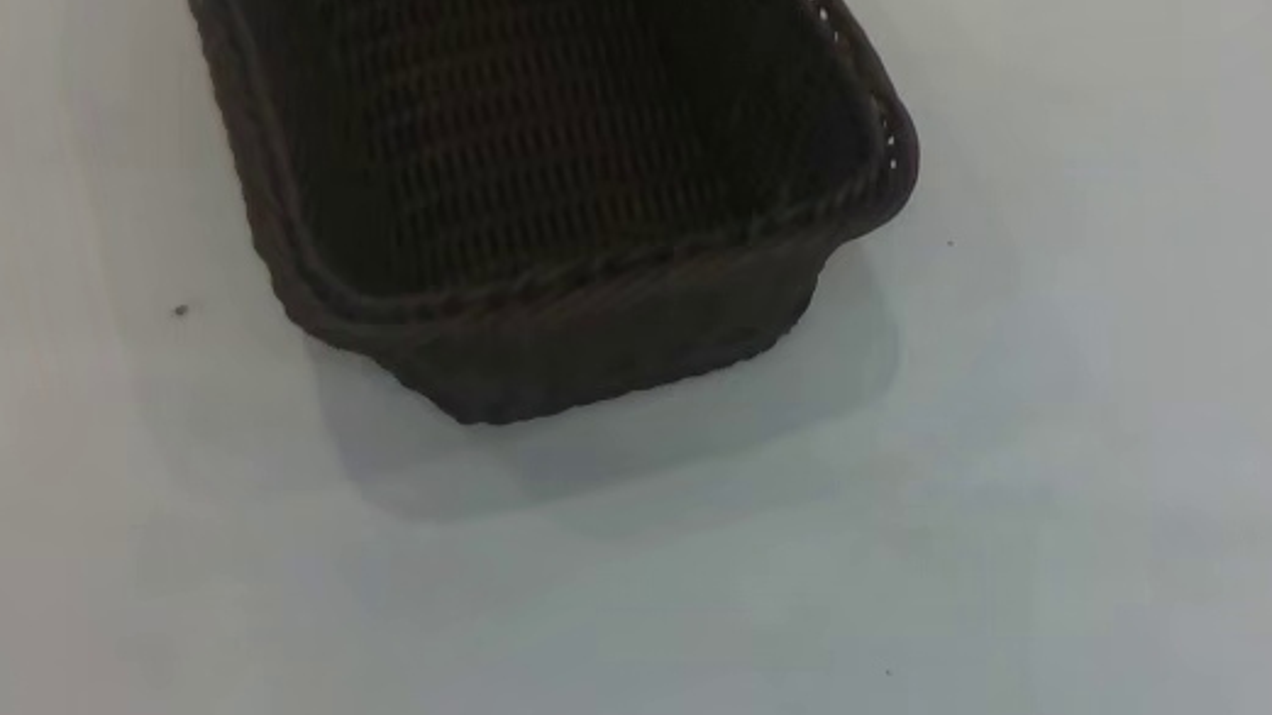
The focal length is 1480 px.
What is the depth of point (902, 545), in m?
0.497
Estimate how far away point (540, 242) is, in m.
0.544
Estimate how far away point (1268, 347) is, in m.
0.550
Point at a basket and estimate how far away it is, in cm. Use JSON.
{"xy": [545, 154], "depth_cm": 56.6}
